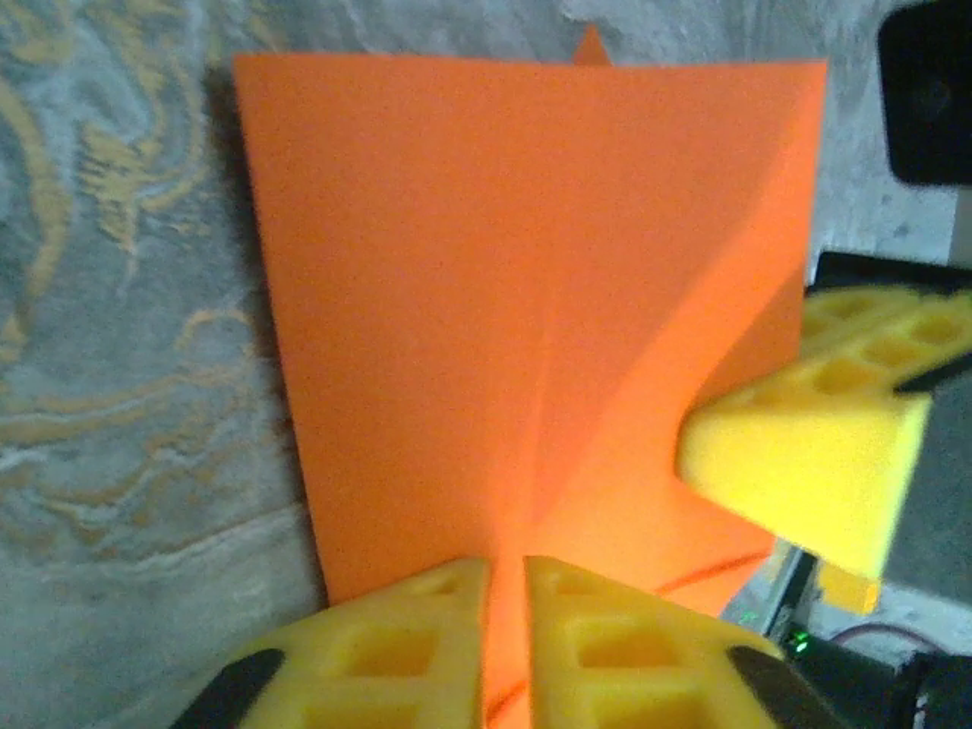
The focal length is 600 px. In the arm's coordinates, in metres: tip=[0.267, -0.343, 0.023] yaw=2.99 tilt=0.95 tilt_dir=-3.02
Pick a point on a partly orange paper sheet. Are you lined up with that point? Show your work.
Partly orange paper sheet: pixel (527, 258)
Where the gripper would land if lowered straight down: (495, 586)
Gap right in the image ≈ 0.010 m
Gap up in the image ≈ 0.051 m
Image right, in the arm's axes = (cos(yaw), sin(yaw)) = (cos(2.99), sin(2.99)) = (-0.989, 0.151)
Image up, in the arm's axes = (-sin(yaw), cos(yaw)) = (-0.151, -0.989)
Move = gap right · image right + gap up · image up = 0.010 · (-0.989, 0.151) + 0.051 · (-0.151, -0.989) = (-0.018, -0.049) m
New position = tip + move = (0.267, -0.343) + (-0.018, -0.049) = (0.249, -0.392) m
Length of the move = √((-0.018)² + (-0.049)²) = 0.052 m
Lined up (within 0.02 m)? 0.052 ≥ 0.02, so no
